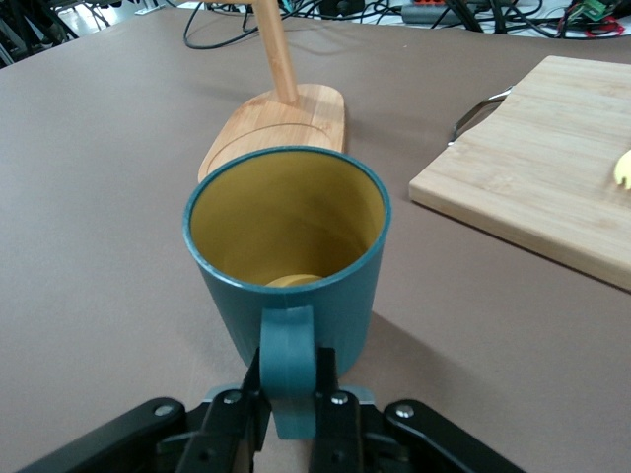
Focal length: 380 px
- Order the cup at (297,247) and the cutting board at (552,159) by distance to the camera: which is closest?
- The cup.
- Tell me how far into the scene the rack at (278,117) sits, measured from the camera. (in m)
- 0.41 meters.
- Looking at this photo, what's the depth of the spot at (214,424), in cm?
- 10 centimeters.
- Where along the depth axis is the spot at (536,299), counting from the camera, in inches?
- 9 inches.
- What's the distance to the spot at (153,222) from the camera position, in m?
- 0.34 meters.
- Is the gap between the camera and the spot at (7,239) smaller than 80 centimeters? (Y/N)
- Y.
